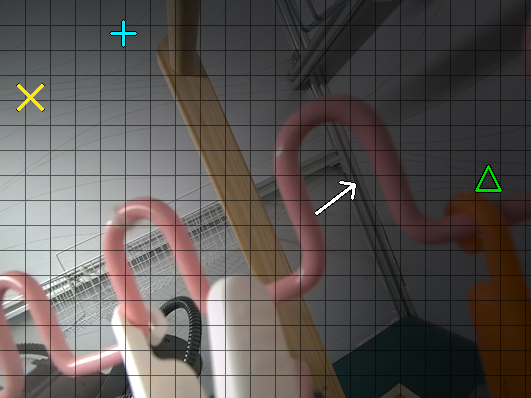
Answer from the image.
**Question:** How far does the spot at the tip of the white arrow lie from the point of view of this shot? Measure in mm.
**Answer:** ~746 millimetres

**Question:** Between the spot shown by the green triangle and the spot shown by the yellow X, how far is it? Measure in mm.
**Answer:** ~798 millimetres

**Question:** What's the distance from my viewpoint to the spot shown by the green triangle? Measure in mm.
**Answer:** ~437 millimetres

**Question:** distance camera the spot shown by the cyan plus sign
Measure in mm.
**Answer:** ~682 millimetres

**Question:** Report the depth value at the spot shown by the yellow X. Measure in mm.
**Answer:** ~635 millimetres

